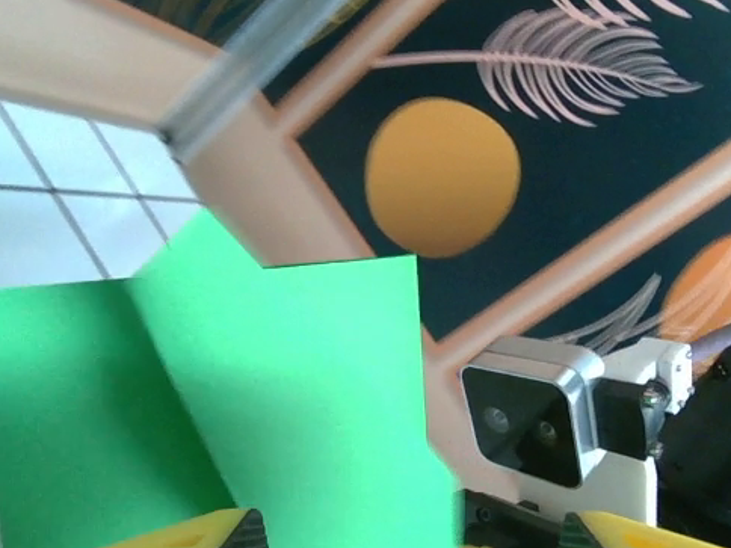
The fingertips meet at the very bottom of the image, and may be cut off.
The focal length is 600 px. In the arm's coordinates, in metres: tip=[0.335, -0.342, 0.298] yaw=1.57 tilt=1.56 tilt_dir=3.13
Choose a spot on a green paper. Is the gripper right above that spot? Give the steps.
Green paper: pixel (345, 471)
Spot straight below the gripper: below the picture
Error right in the picture ≈ 0.001 m
Error up in the picture ≈ 0.031 m
Picture right, in the arm's axes = (cos(yaw), sin(yaw)) = (cos(1.57), sin(1.57)) = (0.001, 1.000)
Picture up, in the arm's axes = (-sin(yaw), cos(yaw)) = (-1.000, 0.001)
Move = error right × picture right + error up × picture up = 0.001 × (0.001, 1.000) + 0.031 × (-1.000, 0.001) = (-0.031, 0.001) m
Target = tip + move = (0.335, -0.342) + (-0.031, 0.001) = (0.304, -0.341) m
Distance to move = √((-0.031)² + 0.001²) = 0.031 m
Lined up (within 0.02 m)? 0.031 ≥ 0.02, so no
